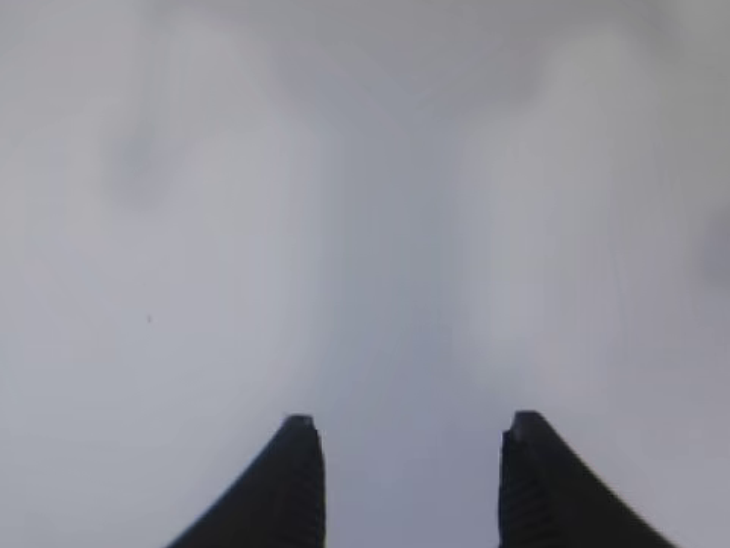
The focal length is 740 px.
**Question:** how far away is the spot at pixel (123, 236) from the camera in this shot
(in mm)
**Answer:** 255 mm

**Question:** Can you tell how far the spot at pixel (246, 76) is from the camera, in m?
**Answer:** 0.240 m

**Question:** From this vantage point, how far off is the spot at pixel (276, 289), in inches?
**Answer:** 10.0 in

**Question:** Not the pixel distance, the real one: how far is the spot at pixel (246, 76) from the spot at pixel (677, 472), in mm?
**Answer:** 196 mm

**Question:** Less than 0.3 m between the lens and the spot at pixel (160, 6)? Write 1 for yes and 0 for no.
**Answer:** 1

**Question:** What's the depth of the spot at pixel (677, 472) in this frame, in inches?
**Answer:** 9.9 in

